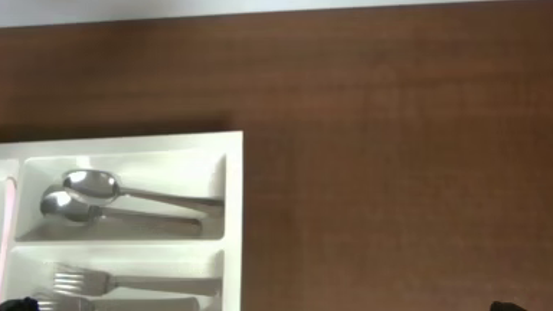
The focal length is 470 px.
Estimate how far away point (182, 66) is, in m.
0.598
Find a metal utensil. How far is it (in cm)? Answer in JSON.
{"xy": [92, 186], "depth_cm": 54.2}
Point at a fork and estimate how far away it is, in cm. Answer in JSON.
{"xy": [64, 308], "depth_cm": 51.8}
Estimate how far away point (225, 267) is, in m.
0.458
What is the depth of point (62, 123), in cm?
60.3
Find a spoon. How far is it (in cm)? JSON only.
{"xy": [79, 213], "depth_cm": 53.6}
